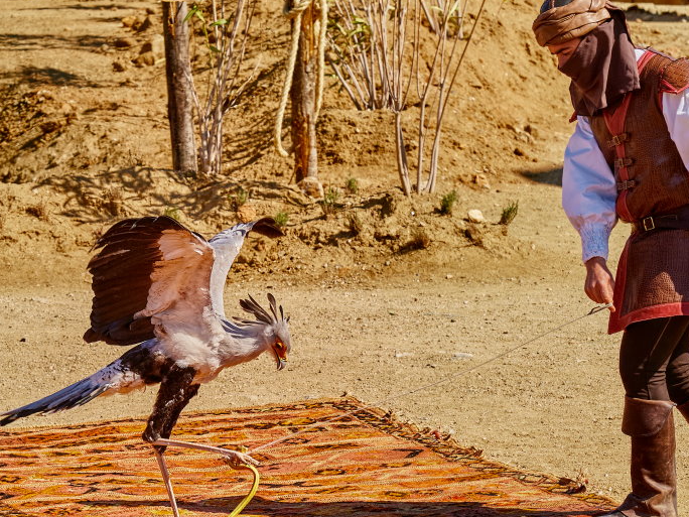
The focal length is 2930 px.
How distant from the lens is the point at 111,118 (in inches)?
1017

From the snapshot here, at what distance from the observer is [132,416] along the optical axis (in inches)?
580

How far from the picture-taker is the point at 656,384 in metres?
10.2

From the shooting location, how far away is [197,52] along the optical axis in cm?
2764

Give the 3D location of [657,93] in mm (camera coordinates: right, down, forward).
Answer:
(1056, -558, 9907)

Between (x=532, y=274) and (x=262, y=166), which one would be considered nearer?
(x=532, y=274)

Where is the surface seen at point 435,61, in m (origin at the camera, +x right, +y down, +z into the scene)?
(0.71, -1.54, 22.99)

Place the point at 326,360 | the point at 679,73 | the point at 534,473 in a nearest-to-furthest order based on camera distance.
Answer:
the point at 679,73 < the point at 534,473 < the point at 326,360

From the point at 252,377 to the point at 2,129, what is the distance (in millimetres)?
9989

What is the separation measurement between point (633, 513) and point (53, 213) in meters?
12.7

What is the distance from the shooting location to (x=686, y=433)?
13.7 meters

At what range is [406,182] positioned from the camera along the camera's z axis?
23110mm

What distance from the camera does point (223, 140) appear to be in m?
25.5

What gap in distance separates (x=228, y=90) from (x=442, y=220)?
4.02m

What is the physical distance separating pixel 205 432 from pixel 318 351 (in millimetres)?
3346

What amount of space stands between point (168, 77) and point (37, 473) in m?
10.5

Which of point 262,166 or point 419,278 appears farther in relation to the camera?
point 262,166

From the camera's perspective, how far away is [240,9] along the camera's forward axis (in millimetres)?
23049

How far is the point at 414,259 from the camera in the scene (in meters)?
21.3

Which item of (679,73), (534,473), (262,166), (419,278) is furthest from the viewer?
(262,166)

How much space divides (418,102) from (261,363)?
1024cm

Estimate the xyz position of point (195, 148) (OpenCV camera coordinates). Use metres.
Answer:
(-1.22, -0.90, 24.08)

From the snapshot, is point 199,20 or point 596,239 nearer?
point 596,239
